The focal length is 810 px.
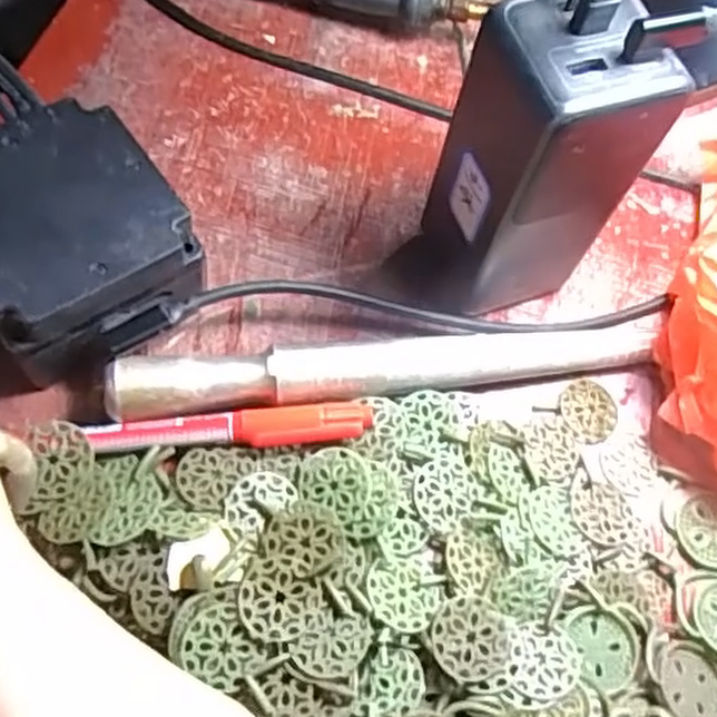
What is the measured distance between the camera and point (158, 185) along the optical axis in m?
0.297

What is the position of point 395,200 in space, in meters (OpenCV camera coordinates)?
(0.018, -0.072, 0.365)

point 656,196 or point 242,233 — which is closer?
point 242,233

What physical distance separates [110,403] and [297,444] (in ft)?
0.219

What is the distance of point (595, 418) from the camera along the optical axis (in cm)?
33.1

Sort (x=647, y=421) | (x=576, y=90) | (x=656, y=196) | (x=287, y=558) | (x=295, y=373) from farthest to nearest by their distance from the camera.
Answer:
(x=656, y=196), (x=647, y=421), (x=295, y=373), (x=287, y=558), (x=576, y=90)

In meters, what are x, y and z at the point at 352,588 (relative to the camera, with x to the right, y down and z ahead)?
(-0.001, 0.075, 0.277)

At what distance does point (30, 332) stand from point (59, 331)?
0.036 ft

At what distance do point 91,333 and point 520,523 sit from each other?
169 mm

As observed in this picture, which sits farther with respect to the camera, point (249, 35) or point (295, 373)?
point (249, 35)

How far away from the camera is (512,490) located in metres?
0.305

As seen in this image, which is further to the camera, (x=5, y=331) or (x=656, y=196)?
(x=656, y=196)

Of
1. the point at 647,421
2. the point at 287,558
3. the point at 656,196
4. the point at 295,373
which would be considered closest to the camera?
the point at 287,558

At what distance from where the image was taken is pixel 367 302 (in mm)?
321

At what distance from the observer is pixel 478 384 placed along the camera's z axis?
0.321 meters

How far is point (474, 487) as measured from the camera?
30.3 cm

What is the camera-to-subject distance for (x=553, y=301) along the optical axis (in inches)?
13.98

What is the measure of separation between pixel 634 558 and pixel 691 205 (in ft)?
0.598

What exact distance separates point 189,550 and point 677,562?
0.179 m

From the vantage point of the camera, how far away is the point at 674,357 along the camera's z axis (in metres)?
0.320

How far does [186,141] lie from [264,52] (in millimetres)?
65

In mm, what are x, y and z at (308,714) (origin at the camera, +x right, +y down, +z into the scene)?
(-14, 110, 264)

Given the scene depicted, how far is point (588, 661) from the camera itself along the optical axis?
0.937 feet
